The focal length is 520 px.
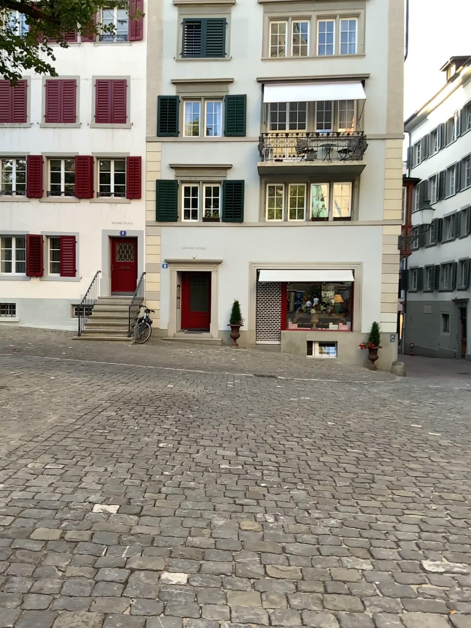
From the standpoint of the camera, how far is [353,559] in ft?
9.02

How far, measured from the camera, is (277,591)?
2.37 metres

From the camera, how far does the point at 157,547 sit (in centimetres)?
275

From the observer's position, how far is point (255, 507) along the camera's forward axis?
132 inches

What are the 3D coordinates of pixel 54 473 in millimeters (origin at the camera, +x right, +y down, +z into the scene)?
(-1285, 1184, 3721)

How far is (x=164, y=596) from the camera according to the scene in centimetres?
229

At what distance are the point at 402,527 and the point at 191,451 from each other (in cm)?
191

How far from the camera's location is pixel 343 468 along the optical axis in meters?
4.35

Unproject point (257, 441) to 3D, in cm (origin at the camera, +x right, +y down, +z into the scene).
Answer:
(22, 127, 496)

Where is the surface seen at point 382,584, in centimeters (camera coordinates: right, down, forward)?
(72, 134, 253)

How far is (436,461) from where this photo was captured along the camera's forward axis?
4734mm

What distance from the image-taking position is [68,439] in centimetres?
450

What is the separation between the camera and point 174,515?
317cm

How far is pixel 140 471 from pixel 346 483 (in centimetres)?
156
